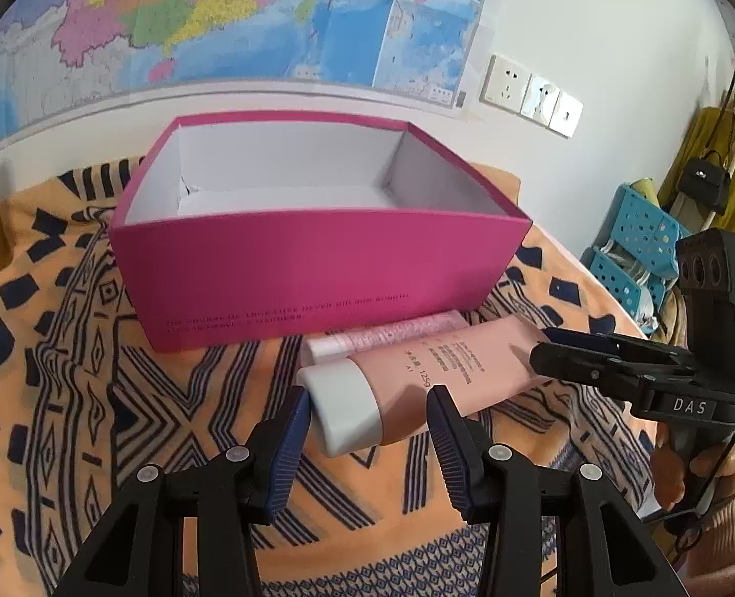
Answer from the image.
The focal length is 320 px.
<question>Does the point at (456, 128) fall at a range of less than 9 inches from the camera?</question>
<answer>No.</answer>
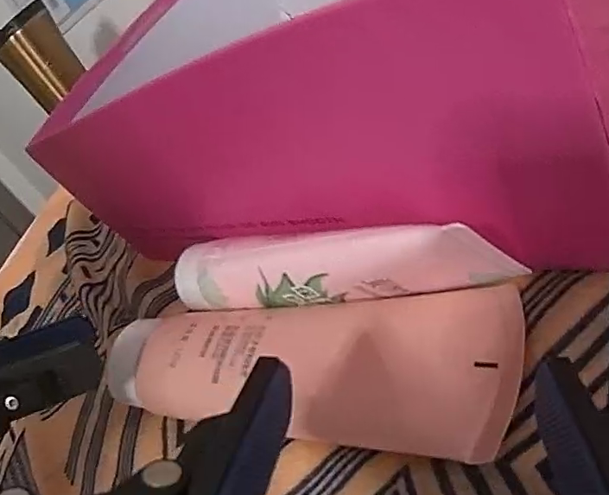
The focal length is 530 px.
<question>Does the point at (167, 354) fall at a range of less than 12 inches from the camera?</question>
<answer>Yes.</answer>
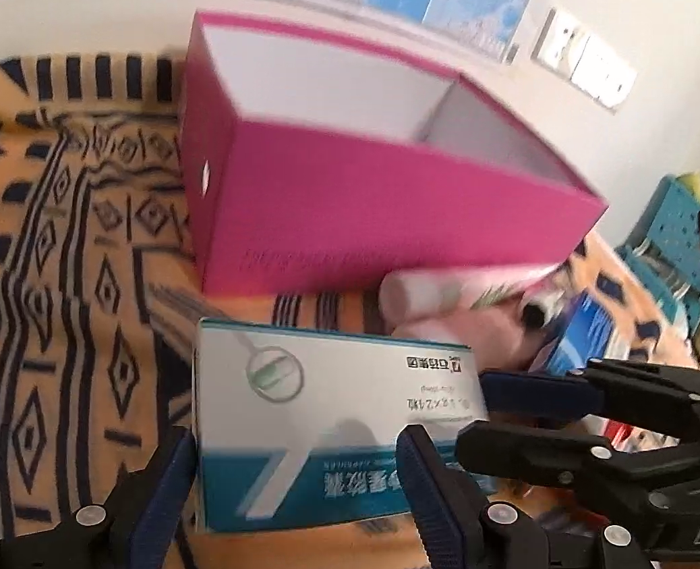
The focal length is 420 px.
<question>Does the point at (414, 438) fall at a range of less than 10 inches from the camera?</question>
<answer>Yes.</answer>
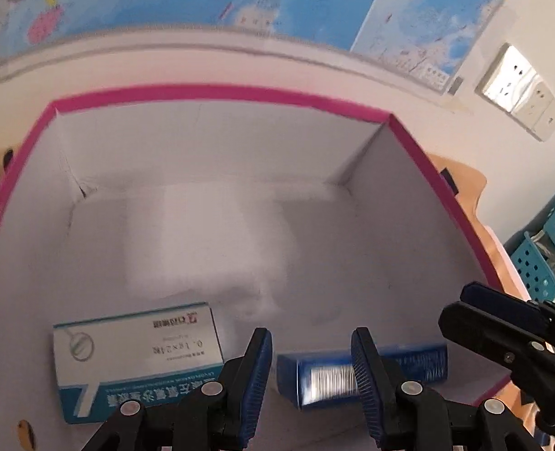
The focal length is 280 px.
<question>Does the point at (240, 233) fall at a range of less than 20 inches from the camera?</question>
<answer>Yes.</answer>
